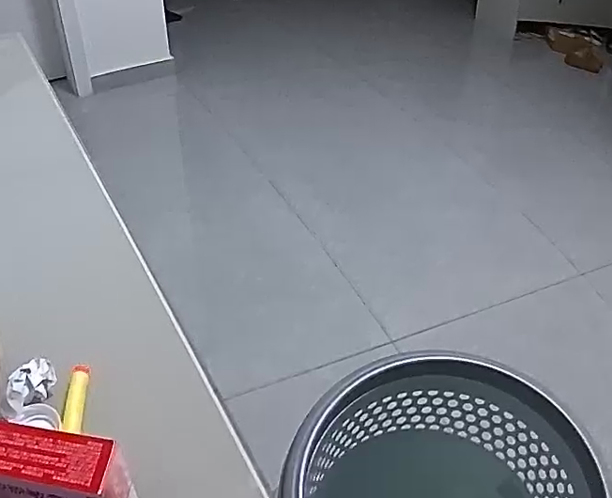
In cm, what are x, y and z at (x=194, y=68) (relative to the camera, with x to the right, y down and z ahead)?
(-46.8, -84.9, 255.5)

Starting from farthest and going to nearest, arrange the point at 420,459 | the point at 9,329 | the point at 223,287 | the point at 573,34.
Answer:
1. the point at 573,34
2. the point at 223,287
3. the point at 420,459
4. the point at 9,329

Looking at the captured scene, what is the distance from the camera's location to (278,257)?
1592 millimetres

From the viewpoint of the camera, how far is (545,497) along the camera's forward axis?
1.453 ft

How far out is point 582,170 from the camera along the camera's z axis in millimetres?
2168

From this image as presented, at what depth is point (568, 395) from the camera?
1327 mm

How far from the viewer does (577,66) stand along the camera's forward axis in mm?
3146

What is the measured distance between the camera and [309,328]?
1.41 metres

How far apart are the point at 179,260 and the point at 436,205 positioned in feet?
2.75

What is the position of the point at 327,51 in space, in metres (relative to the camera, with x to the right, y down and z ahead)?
(0.140, -0.988, 2.773)

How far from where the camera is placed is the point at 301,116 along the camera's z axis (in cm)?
222.7

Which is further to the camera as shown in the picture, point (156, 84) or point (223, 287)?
point (156, 84)

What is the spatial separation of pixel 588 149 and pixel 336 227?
1379 millimetres

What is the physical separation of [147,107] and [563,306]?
168.0 cm

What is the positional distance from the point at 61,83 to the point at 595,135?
8.024ft

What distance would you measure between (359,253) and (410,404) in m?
1.16

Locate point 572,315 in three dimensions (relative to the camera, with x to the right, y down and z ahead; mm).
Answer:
(774, 145, 1542)

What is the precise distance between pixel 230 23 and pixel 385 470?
2.97 metres

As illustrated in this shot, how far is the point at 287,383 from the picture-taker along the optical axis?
1.28 metres

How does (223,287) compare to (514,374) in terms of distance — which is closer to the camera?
(514,374)

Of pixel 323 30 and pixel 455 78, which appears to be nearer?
pixel 455 78

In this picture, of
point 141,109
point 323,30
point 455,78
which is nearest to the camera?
point 141,109

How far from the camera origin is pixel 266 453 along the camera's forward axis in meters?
1.14
